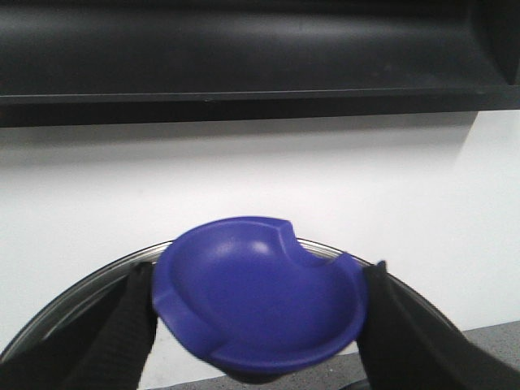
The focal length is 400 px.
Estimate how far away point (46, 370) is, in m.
0.07
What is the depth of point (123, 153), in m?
0.36
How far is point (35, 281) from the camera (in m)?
0.38
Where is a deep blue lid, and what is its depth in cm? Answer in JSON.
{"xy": [255, 305], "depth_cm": 11.3}
